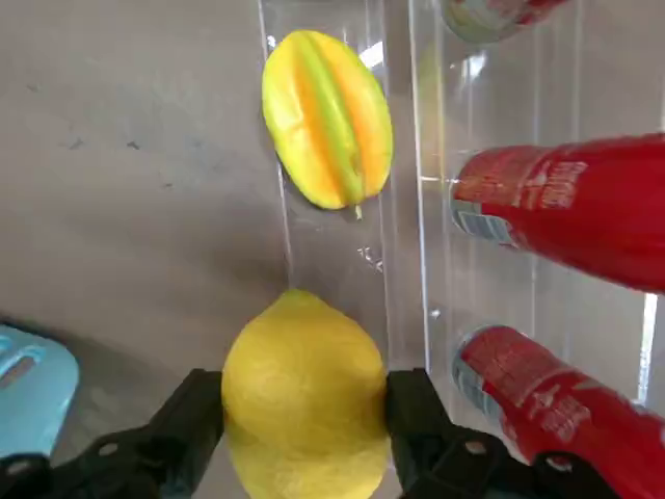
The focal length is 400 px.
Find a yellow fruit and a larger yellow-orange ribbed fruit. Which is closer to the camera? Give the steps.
Yellow fruit: at (304, 399), depth ≈ 11.7 cm
Larger yellow-orange ribbed fruit: at (327, 117), depth ≈ 21.6 cm
Depths: 11.7 < 21.6
Closer to the camera: yellow fruit
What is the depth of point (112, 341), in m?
0.28
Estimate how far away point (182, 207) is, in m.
0.27
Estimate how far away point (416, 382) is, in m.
0.13
